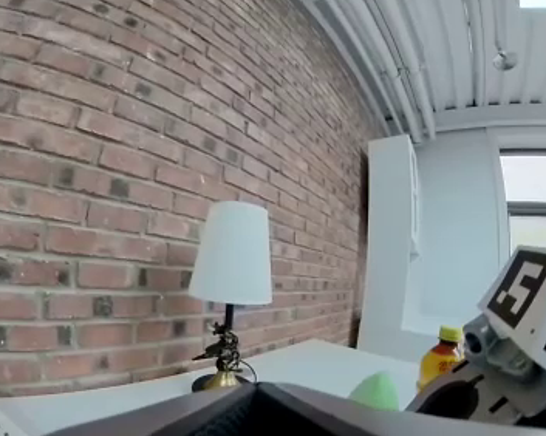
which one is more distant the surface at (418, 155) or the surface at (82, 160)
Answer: Between the surface at (418, 155) and the surface at (82, 160), the greater distance from the camera belongs to the surface at (418, 155).
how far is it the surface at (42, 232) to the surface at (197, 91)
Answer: The surface at (197, 91) lies at a distance from the surface at (42, 232) of about 501 mm.
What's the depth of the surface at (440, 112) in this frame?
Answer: As far as I can tell, the surface at (440, 112) is 2521 mm from the camera.
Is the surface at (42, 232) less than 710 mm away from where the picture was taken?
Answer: yes
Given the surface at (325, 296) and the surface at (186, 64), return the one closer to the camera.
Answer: Weighing the surface at (325, 296) against the surface at (186, 64) for camera distance, the nearer is the surface at (186, 64).
